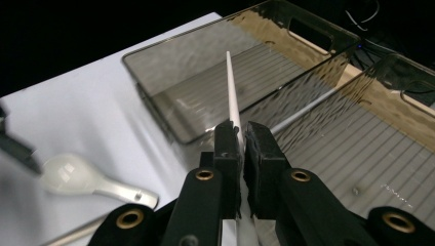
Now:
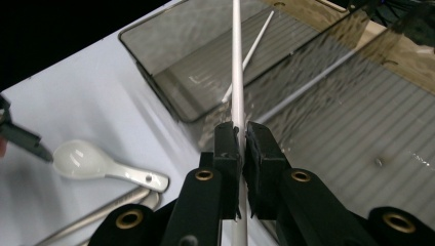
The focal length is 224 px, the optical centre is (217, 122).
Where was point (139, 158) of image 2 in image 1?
[129, 176]
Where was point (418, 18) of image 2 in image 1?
[386, 67]
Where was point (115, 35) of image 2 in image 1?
[116, 57]
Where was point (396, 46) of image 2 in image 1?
[370, 88]
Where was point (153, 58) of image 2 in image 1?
[151, 81]
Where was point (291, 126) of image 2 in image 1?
hidden
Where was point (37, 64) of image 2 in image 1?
[33, 77]
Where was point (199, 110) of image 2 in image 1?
[192, 133]
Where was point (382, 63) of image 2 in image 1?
[358, 101]
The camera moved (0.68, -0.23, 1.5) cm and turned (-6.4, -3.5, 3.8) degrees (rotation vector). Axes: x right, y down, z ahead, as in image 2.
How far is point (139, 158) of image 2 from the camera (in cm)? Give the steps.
In image 1: (129, 176)
Lens distortion: small
Corrected for the turn = (129, 176) rotated by (6.4, 3.5, -3.8) degrees = (149, 154)
Parallax in x = 149 − 139 = 10 px
Pixels from centre = 149 − 217 = -68 px
Depth = (focal length × move right − pixels from centre × move ahead) ÷ parallax = (224 × 0.68 − (-68) × 1.5) ÷ 10 = (152.32 − (-102)) ÷ 10 = 254.32 ÷ 10 = 25.4 cm
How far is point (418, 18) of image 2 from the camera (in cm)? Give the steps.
In image 1: (386, 67)
Lens distortion: small
Corrected for the turn = (386, 67) rotated by (6.4, 3.5, -3.8) degrees = (410, 23)
Parallax in x = 410 − 418 = -8 px, too small to triangulate
Estimated depth ≈ 23.1 cm
